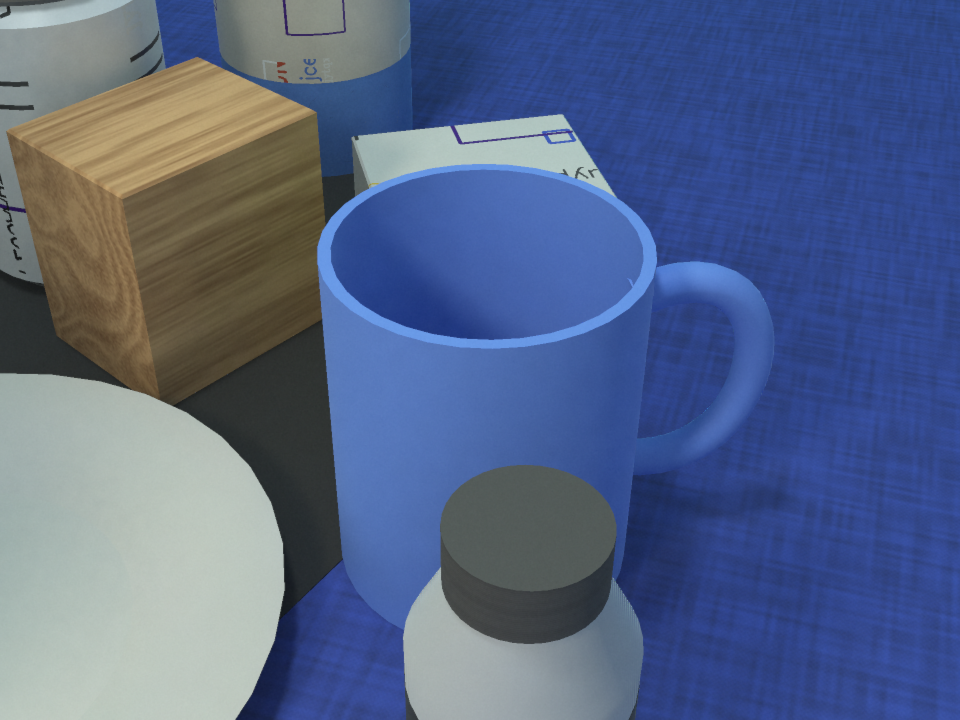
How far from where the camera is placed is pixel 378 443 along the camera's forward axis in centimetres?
28.1

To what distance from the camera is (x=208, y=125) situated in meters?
0.368

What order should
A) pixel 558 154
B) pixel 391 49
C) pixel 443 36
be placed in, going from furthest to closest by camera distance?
pixel 443 36 > pixel 391 49 > pixel 558 154

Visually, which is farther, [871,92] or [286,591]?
[871,92]

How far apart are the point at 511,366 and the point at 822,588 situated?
124 millimetres

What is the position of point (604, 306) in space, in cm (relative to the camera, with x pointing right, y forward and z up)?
(3.2, 31.7, 1.4)

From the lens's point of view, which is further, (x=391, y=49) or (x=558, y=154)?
(x=391, y=49)

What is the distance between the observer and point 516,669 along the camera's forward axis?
211mm

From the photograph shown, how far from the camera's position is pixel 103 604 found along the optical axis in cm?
31.6

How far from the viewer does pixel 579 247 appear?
1.036ft

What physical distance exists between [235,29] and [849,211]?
24.3 cm

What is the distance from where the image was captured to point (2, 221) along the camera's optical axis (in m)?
0.415

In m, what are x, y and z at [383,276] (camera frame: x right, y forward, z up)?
(-0.025, 0.318, 0.021)

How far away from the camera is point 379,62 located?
1.574 feet

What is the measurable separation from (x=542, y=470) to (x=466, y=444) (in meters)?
0.049

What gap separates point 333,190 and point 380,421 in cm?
23.0

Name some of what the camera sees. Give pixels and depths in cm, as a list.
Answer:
- bottle (523, 607): 20.4 cm
- block (175, 224): 35.4 cm

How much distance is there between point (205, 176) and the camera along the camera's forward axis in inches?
13.96
